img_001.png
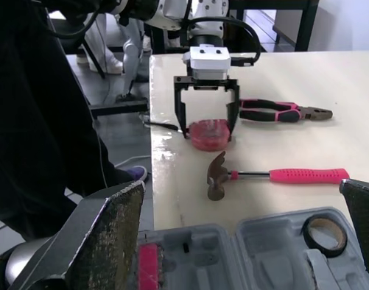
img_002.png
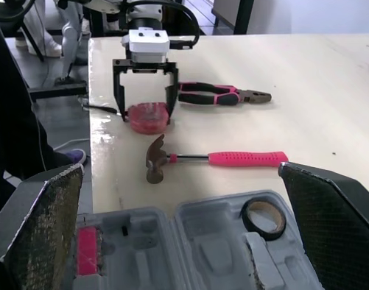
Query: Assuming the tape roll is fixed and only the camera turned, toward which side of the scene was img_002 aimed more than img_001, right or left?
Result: right
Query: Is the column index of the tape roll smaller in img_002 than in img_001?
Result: yes
